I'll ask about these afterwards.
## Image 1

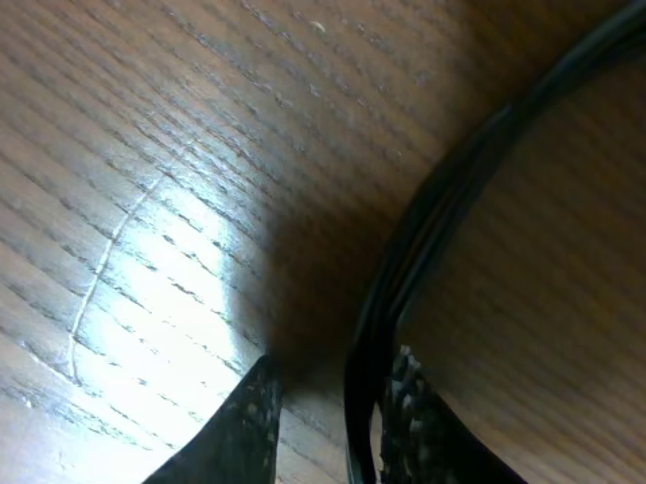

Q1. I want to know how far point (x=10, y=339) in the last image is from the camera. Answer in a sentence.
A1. I'd say 96 mm.

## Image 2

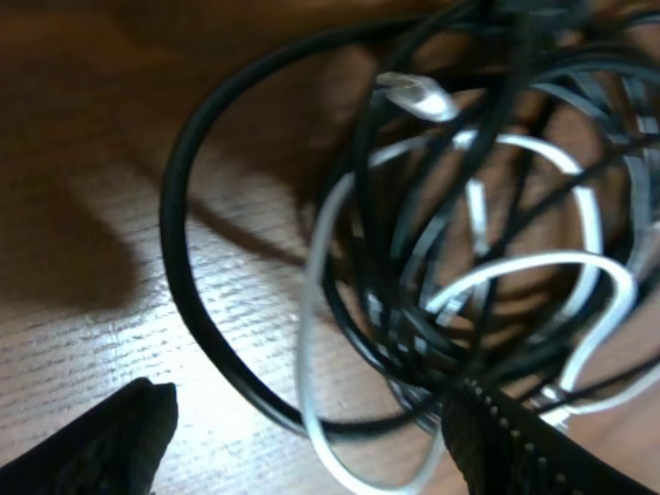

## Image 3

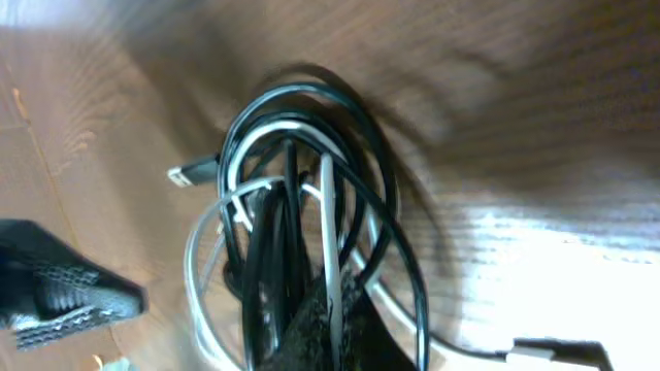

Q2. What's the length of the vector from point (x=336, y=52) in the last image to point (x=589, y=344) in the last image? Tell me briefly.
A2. About 127 mm apart.

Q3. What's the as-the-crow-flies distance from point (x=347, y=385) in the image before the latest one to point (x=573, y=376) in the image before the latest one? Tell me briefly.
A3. Around 99 mm, point to point.

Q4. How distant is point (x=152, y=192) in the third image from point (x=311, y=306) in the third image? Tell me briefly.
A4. Straight line: 297 mm.

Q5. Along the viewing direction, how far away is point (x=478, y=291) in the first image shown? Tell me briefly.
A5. 91 mm, roughly.

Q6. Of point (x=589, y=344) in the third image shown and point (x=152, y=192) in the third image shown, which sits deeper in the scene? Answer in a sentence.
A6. Point (x=152, y=192) in the third image shown is further.

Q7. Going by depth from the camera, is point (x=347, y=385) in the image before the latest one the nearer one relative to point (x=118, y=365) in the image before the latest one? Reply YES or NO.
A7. NO

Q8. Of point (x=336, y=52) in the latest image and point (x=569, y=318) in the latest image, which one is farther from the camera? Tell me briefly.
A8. Farther: point (x=336, y=52) in the latest image

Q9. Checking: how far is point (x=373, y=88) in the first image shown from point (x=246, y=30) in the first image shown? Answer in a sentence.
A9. They're about 25 mm apart.

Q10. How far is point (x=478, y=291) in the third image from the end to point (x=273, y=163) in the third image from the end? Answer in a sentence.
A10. My estimate is 49 mm.

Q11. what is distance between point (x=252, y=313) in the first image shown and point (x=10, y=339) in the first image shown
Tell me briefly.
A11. 55 mm

